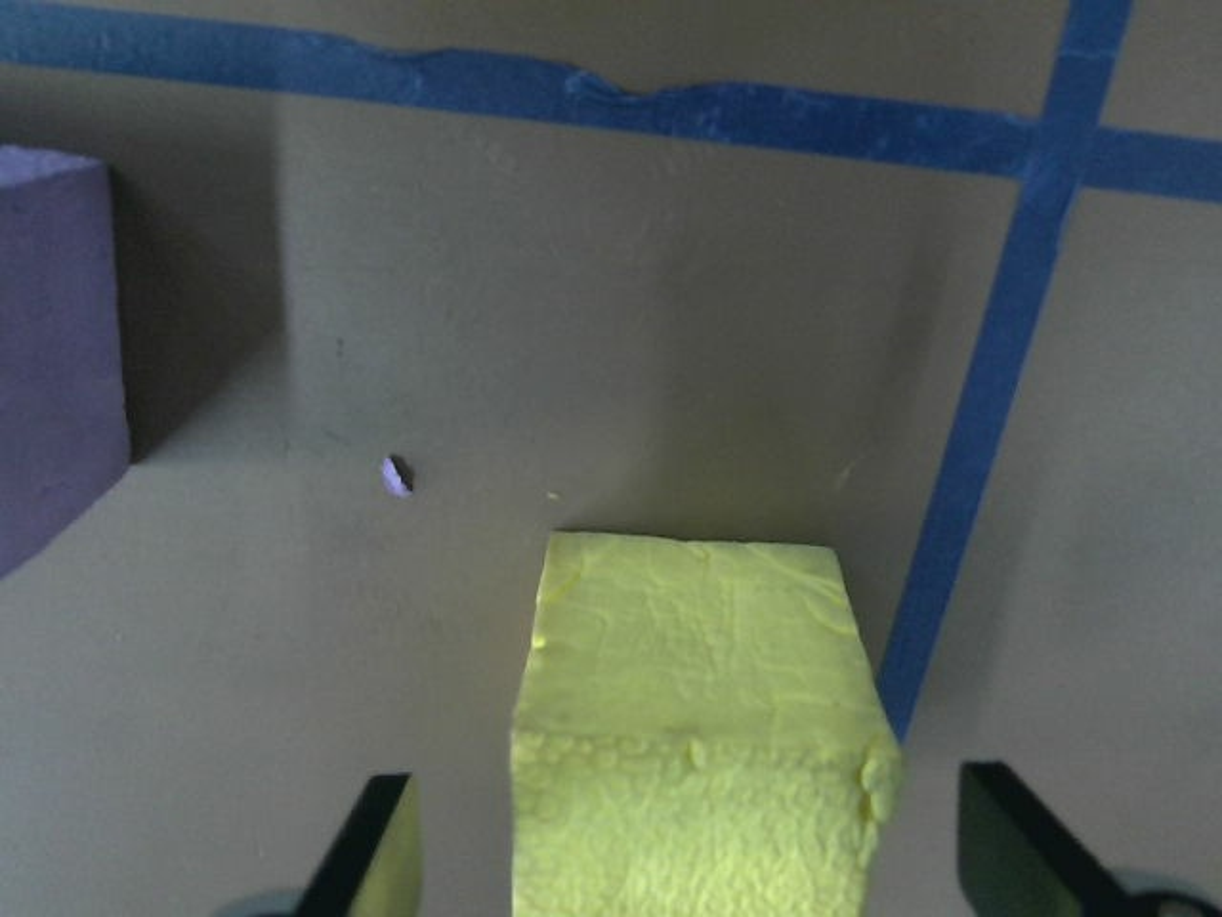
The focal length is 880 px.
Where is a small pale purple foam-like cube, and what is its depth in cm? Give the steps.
Position in the image: (65, 447)
Opposite edges: (64, 155), (64, 528)
Apparent size = 528 − 155 = 373 px
Physical size ≈ 6.4 cm
Depth = focal length × physical size / apparent size = 880 × 6.4 / 373 = 15.1 cm
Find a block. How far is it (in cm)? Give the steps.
Position in the image: (707, 753)
Opposite edges: (514, 725), (886, 725)
Apparent size = 886 − 514 = 372 px
Physical size ≈ 5.6 cm
Depth = focal length × physical size / apparent size = 880 × 5.6 / 372 = 13.2 cm
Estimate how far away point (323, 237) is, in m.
0.159
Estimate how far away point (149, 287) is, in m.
0.163
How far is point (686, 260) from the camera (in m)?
0.159
